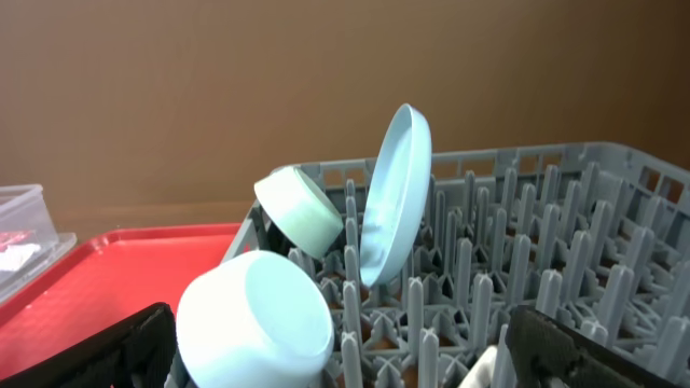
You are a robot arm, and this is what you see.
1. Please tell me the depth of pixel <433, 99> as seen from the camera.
56.0 centimeters
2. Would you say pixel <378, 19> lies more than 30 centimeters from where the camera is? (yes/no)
yes
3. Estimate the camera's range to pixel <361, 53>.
53.8 centimeters
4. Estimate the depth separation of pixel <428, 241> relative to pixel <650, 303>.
14.9 centimeters
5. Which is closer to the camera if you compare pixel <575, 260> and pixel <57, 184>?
pixel <575, 260>
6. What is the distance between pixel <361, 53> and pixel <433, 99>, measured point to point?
13.6 centimeters
